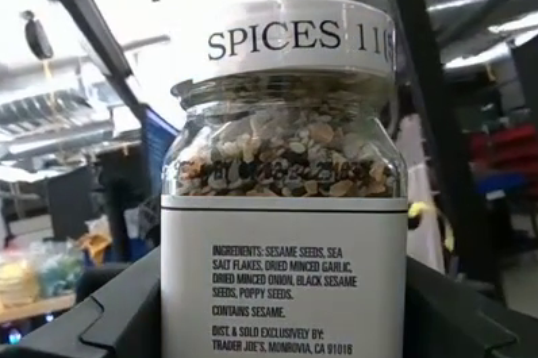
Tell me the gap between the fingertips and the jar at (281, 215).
I estimate 38 mm.
